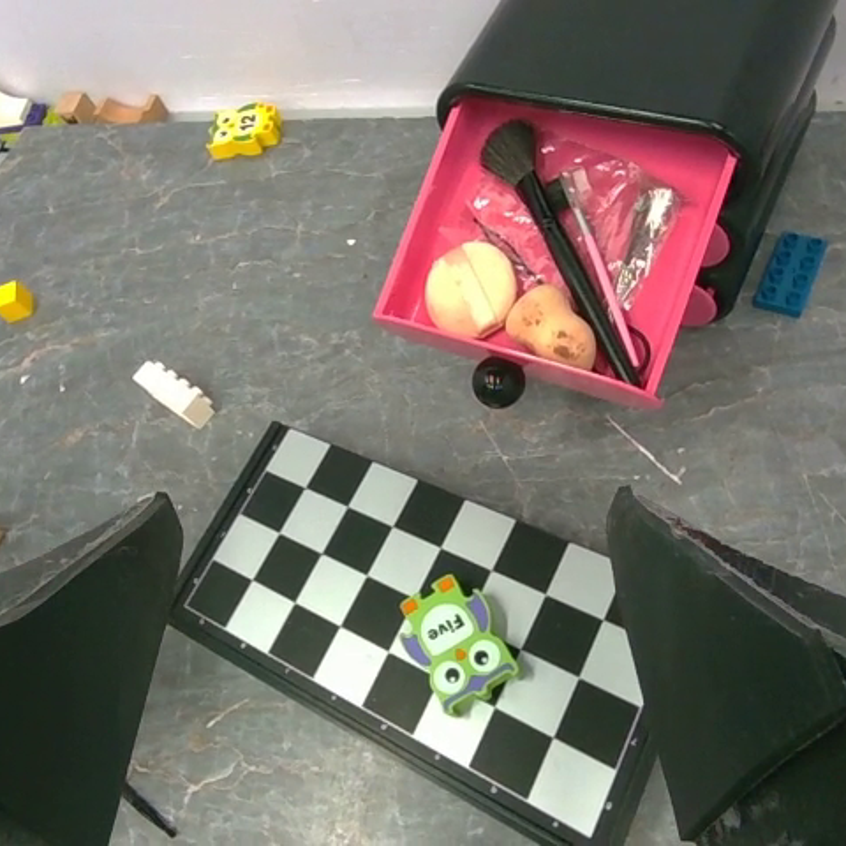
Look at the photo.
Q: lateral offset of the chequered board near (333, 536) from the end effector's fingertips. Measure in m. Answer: left by 0.042m
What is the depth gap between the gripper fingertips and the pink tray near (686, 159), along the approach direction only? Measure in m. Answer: roughly 0.303m
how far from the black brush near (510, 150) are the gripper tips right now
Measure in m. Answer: roughly 0.374m
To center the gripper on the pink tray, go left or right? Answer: right
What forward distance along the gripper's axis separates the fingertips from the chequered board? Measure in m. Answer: roughly 0.179m
